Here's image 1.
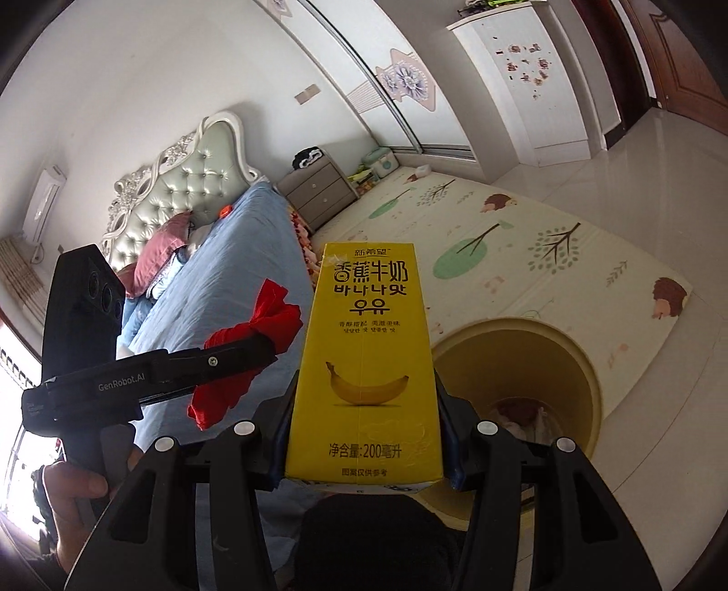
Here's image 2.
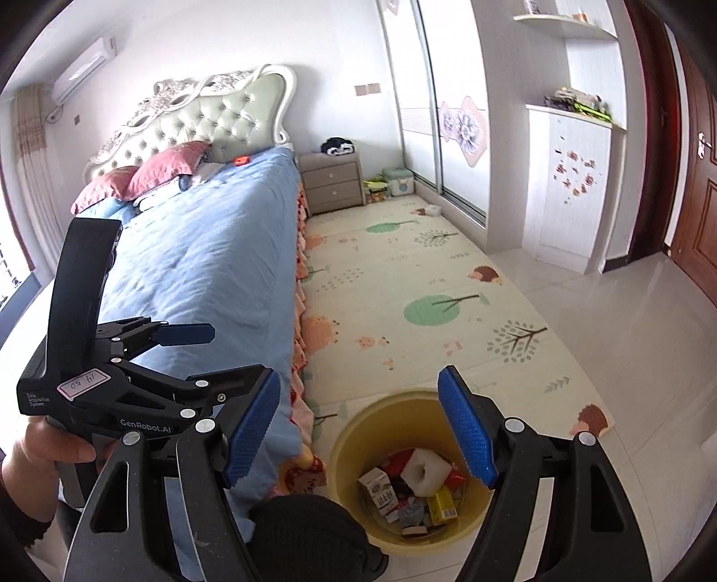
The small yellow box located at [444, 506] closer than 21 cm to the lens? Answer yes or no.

No.

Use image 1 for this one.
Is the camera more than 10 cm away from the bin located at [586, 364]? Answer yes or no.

Yes.

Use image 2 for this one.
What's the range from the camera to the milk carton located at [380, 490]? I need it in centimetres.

47.6

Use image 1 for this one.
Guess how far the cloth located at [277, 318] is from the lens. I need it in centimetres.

16.5

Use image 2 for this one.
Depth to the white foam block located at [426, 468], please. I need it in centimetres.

48.1

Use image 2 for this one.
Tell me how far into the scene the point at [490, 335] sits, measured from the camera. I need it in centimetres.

84.7

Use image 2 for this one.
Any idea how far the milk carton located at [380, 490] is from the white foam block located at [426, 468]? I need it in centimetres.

10.8

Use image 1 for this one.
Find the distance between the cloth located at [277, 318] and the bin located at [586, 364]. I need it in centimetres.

33.2

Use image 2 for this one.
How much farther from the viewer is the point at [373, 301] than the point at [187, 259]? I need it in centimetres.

59.9

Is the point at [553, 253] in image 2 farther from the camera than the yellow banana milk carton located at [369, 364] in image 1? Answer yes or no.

Yes.

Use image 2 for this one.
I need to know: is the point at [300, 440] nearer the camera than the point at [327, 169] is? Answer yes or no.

Yes.

